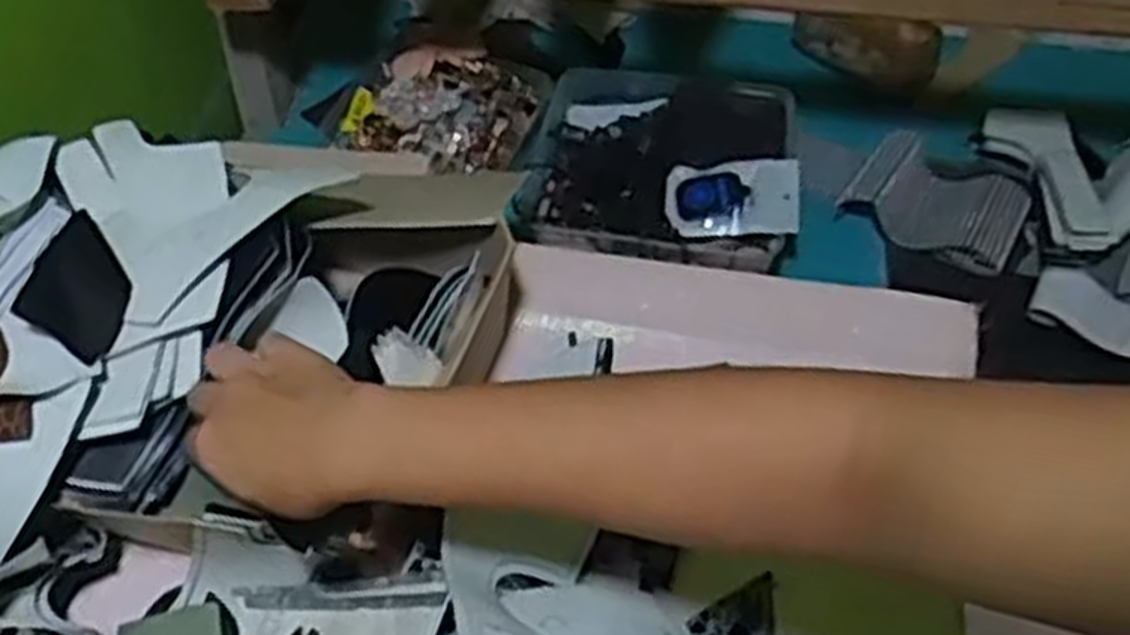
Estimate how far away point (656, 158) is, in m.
0.908
